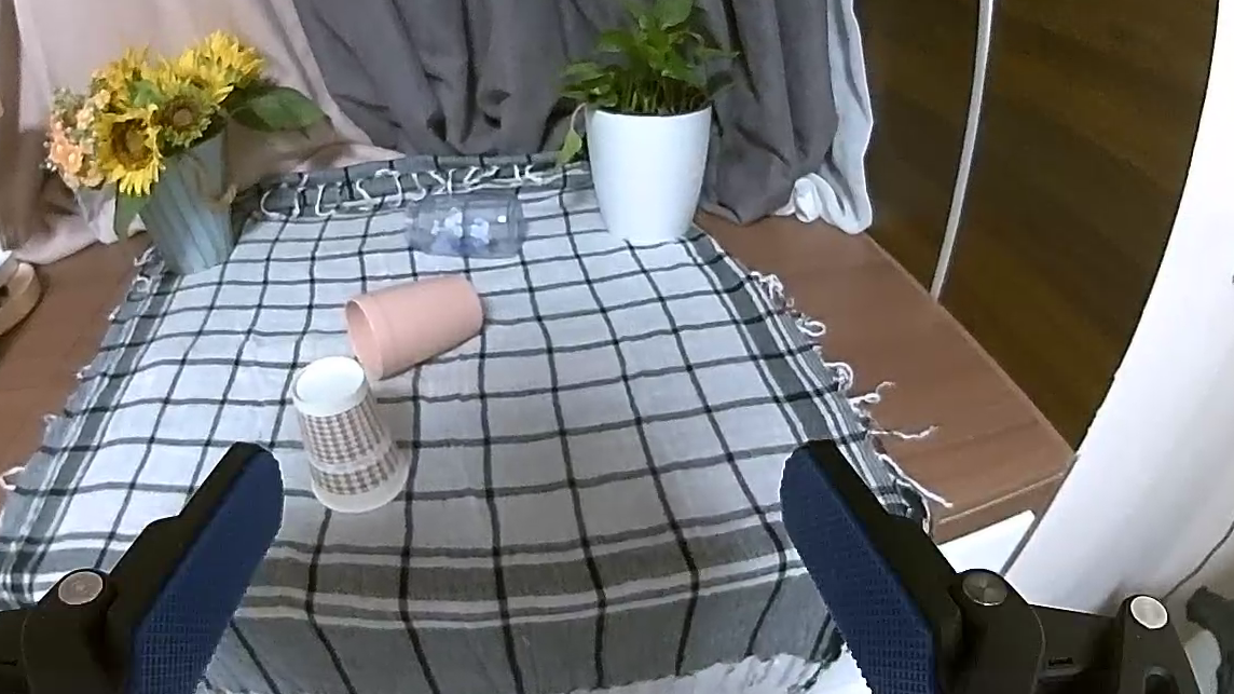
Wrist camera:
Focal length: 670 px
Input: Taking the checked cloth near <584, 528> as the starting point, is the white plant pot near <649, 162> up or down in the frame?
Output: up
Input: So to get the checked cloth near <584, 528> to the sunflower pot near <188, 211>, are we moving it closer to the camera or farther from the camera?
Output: farther
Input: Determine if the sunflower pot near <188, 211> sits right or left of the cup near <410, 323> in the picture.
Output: left
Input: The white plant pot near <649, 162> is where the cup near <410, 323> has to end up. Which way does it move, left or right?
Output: right
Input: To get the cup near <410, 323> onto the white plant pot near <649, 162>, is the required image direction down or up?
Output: up
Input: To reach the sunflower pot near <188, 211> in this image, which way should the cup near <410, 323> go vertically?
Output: up
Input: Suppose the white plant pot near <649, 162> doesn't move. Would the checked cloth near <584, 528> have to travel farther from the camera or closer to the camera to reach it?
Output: farther
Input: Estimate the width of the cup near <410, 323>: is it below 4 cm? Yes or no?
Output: No
